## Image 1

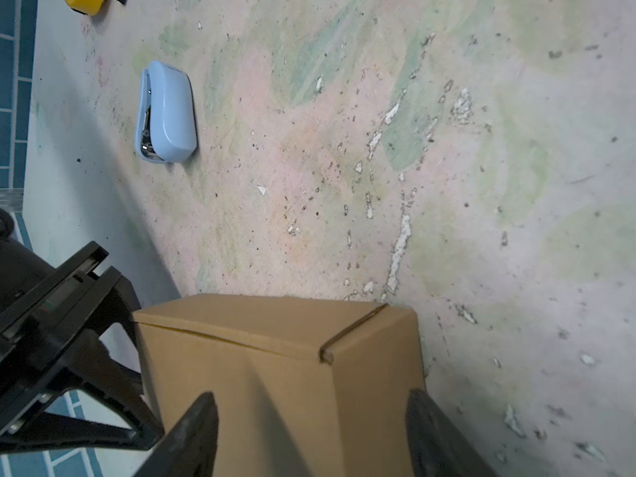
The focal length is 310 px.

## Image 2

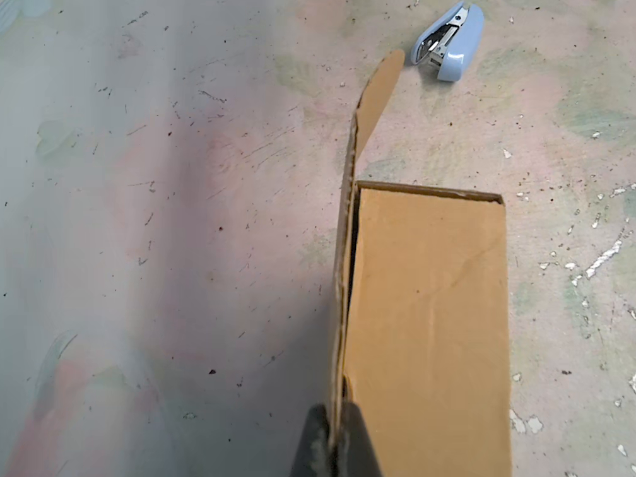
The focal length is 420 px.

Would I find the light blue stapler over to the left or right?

right

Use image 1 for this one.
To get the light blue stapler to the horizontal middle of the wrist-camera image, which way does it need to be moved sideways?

right

